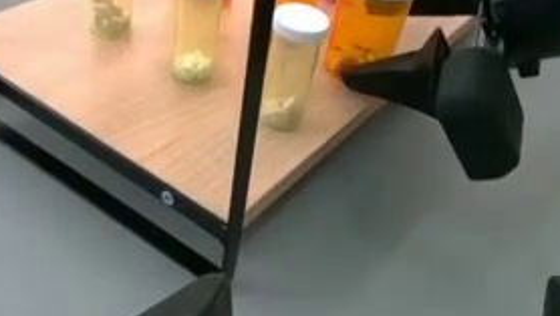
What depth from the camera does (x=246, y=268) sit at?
33.0 cm

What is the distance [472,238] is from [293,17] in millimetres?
165

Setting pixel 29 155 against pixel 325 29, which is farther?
pixel 29 155

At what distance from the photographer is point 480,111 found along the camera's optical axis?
0.943ft

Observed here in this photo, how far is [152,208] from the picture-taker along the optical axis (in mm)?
349

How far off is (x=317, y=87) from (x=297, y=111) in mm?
42

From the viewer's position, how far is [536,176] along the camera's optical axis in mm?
424

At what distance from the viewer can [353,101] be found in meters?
0.378

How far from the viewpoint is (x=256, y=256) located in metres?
0.337

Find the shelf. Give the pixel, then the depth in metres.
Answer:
(65, 43), 0.372 metres

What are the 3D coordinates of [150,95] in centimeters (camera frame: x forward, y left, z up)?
(35.2, 6.7, 3.2)

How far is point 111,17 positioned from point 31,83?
64 millimetres

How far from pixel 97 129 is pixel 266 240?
10.2cm

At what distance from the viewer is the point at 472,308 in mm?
331

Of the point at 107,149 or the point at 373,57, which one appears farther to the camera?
the point at 373,57

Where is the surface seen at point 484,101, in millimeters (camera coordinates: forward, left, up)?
(287, -92, 25)

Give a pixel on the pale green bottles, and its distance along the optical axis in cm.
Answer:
(194,13), 33.8 cm

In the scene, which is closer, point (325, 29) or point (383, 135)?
point (325, 29)

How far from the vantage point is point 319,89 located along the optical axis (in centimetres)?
38.1
